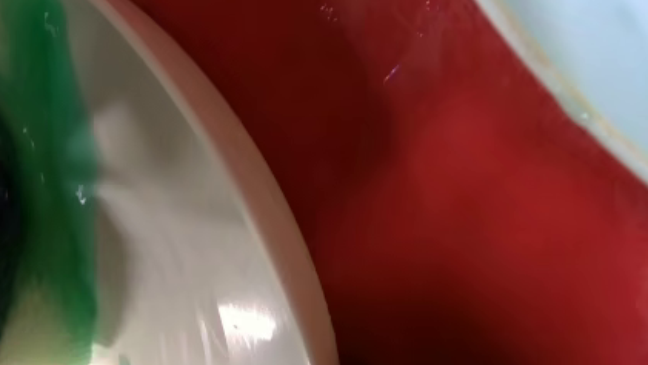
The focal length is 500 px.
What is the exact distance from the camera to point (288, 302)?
8.8 cm

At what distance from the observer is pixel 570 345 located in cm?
7.2

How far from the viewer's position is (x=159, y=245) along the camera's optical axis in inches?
4.16

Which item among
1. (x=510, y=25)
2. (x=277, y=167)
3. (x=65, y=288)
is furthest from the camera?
(x=65, y=288)

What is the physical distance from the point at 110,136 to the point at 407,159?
0.062m

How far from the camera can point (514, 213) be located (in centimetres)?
7.2

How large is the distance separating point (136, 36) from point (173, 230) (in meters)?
0.038

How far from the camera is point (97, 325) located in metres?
0.122

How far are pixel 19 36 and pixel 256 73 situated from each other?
0.050 m

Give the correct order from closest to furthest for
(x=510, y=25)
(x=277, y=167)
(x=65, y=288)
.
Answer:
1. (x=510, y=25)
2. (x=277, y=167)
3. (x=65, y=288)

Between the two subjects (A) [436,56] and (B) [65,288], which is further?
(B) [65,288]

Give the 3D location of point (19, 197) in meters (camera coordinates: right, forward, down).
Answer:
(-0.067, 0.111, 0.004)

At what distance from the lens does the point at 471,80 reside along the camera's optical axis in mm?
71

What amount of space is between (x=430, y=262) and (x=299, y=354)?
0.031 meters

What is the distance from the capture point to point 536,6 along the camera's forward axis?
0.064 metres

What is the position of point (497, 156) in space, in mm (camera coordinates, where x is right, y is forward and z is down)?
(25, 71, -4)

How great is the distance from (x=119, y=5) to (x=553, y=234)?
0.085 metres

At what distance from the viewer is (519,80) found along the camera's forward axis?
0.068 metres

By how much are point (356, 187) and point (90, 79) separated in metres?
0.059

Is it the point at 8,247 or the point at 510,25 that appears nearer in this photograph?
the point at 510,25

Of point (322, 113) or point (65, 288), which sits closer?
point (322, 113)

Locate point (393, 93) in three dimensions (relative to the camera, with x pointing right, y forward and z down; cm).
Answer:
(1.1, 7.7, -1.3)

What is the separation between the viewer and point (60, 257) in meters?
0.115
